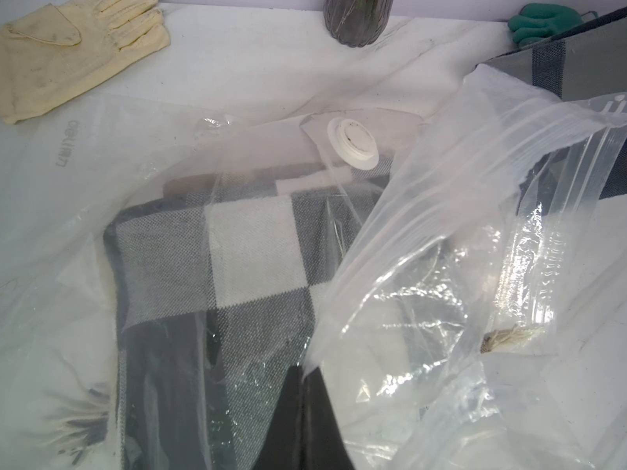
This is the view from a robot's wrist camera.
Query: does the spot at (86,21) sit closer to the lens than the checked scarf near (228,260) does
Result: no
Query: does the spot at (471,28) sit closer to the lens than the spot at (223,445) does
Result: no
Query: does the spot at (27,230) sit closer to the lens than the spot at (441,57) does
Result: yes
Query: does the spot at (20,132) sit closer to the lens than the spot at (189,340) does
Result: no
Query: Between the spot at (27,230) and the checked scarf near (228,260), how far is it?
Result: It comes to 260 millimeters.
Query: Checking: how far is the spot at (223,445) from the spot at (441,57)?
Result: It's about 579 millimeters.
